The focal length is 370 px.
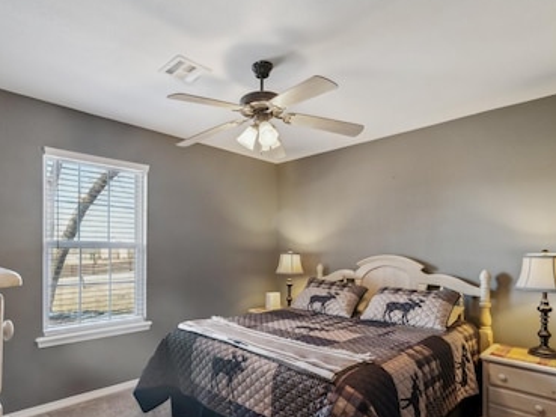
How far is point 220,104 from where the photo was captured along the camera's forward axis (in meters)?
2.10

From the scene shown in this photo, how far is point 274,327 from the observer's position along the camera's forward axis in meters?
2.72

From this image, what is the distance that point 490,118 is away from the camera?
3.31 m

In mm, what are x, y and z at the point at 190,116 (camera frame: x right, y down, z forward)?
(-781, -768, 3202)

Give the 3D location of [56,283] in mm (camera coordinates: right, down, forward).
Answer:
(-1843, 628, 2781)

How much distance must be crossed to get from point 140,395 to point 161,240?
58.5 inches

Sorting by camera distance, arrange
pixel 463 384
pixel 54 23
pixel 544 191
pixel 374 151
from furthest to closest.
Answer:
pixel 374 151
pixel 544 191
pixel 463 384
pixel 54 23

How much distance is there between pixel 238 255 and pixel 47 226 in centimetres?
206

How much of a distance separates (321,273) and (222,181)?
5.00 feet

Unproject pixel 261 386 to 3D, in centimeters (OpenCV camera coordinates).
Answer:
(-10, 98, 191)

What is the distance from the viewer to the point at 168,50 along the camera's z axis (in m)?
2.20

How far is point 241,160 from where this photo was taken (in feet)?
14.3

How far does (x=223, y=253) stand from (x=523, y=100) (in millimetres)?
2934

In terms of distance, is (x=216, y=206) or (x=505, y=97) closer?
(x=505, y=97)

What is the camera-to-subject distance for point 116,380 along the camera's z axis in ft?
9.77

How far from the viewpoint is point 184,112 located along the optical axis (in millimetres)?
3097

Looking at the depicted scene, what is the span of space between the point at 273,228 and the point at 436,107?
2254 mm

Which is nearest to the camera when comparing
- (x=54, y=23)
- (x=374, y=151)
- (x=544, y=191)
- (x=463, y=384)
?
(x=54, y=23)

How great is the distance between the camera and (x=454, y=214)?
339 centimetres

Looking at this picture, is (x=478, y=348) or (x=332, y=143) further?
(x=332, y=143)

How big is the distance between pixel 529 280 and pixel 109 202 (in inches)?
129

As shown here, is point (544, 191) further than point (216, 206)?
No

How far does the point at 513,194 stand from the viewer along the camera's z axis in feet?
10.3
